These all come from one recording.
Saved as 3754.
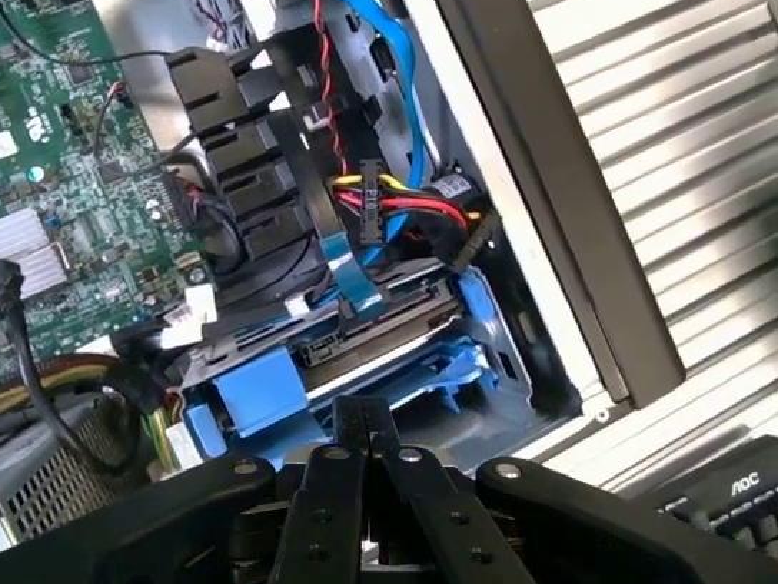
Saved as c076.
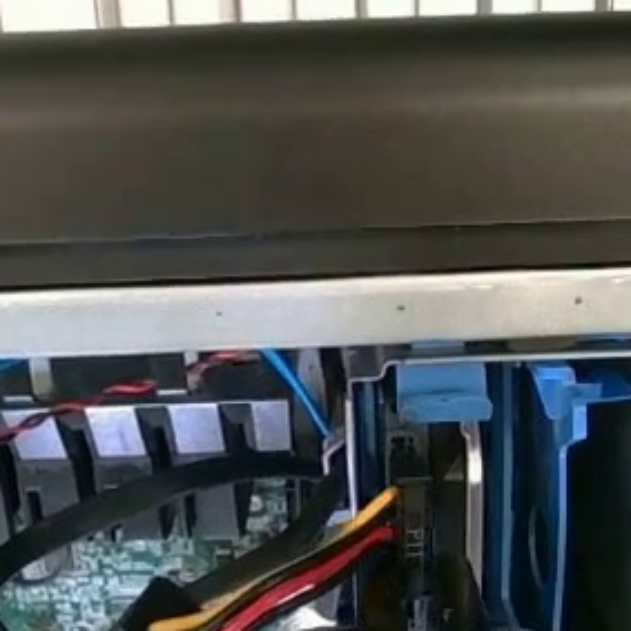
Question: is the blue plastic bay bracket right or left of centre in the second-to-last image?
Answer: left

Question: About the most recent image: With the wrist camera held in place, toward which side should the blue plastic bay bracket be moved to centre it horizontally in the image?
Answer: left

